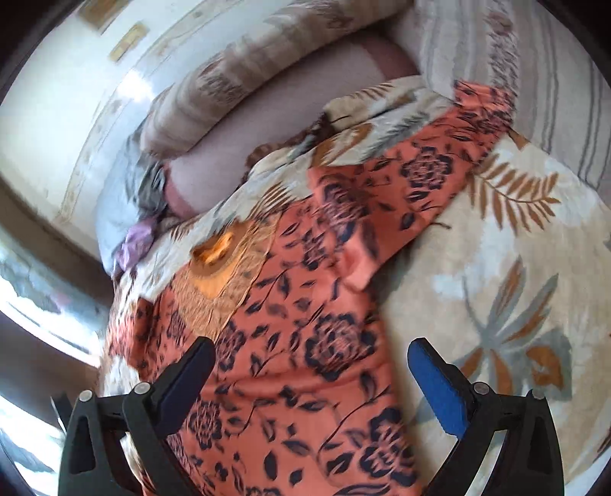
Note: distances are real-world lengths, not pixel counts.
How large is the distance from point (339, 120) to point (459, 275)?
411 millimetres

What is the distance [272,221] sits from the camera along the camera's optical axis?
1.062 feet

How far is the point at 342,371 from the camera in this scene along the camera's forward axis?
0.545ft

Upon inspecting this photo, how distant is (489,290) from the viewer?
5.59 inches

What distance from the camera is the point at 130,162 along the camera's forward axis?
0.59 meters

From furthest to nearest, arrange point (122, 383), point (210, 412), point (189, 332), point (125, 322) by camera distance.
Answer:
point (125, 322), point (122, 383), point (189, 332), point (210, 412)

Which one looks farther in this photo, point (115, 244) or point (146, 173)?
point (115, 244)

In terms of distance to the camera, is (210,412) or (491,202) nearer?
(491,202)

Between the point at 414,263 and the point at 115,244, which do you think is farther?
the point at 115,244

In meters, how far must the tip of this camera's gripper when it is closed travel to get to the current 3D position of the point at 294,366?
0.08

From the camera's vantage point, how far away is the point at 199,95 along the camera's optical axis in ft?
1.19

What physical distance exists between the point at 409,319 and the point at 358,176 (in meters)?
0.17

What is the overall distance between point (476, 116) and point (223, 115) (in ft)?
1.78

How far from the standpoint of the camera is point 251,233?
338 mm

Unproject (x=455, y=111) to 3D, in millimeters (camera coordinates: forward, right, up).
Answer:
(249, 224, 241)

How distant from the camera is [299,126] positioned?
47.0 cm

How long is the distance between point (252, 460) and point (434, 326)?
0.645 ft

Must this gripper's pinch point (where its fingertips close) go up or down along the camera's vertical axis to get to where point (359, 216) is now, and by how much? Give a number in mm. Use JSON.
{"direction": "up", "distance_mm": 83}

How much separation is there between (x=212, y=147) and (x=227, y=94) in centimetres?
15.6

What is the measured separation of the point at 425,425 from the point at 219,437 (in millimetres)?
198

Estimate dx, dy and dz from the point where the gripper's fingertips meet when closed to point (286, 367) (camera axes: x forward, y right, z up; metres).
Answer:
(0.063, -0.022, -0.050)

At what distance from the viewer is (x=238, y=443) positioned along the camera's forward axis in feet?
0.57

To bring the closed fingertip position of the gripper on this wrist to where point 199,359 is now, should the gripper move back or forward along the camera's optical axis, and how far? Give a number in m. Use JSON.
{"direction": "back", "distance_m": 0.039}

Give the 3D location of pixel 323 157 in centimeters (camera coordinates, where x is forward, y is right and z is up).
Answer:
(37.3, 2.3, 19.3)

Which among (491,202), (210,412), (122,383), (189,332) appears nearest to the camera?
(491,202)

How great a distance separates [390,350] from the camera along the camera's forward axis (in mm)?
165

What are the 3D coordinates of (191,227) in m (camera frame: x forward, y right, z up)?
(0.555, -0.311, 0.109)
